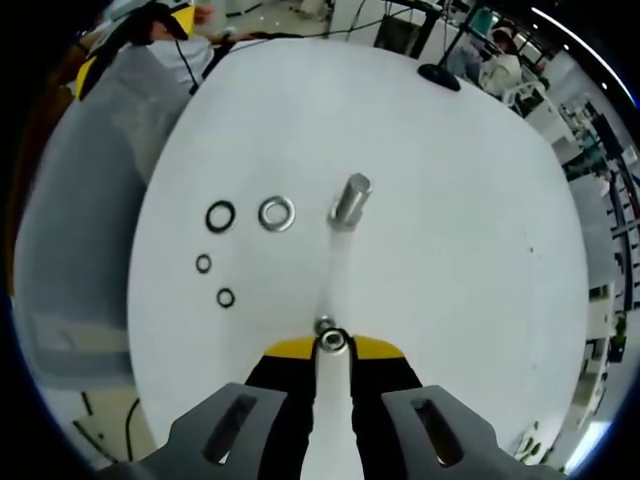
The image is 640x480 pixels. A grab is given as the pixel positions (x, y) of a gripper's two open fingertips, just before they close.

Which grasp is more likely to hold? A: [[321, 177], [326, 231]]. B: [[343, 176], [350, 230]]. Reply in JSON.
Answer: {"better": "B", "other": "slips"}

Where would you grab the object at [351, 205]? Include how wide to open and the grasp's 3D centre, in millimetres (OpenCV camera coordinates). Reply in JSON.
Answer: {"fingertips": [[326, 175], [375, 232]], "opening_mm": 64, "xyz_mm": [19, -34, 171]}

